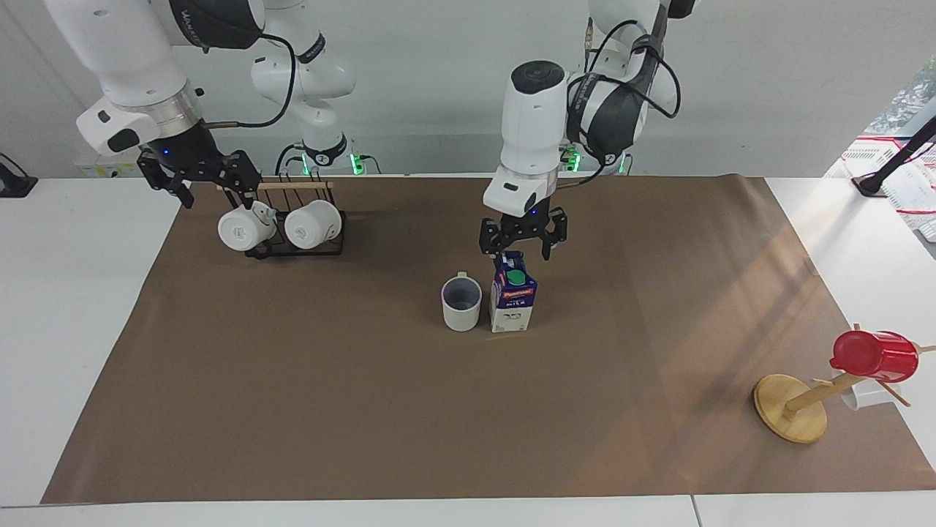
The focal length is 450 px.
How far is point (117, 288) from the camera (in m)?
1.01
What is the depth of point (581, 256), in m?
1.10
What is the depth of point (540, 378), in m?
0.91
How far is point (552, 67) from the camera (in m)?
0.57
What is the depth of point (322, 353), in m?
0.94
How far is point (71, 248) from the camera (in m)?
1.08
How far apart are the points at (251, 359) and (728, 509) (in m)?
0.94
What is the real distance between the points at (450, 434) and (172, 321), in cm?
64.7
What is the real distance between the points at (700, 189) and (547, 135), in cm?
83.7
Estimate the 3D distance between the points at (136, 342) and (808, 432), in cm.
134.8
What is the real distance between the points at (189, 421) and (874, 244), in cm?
162.8
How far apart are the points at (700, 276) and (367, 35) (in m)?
1.30
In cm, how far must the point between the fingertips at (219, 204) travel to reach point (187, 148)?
14.8
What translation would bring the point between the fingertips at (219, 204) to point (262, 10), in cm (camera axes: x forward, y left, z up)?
-16.1, -14.0, 21.4
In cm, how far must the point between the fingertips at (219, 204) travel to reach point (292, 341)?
35.4
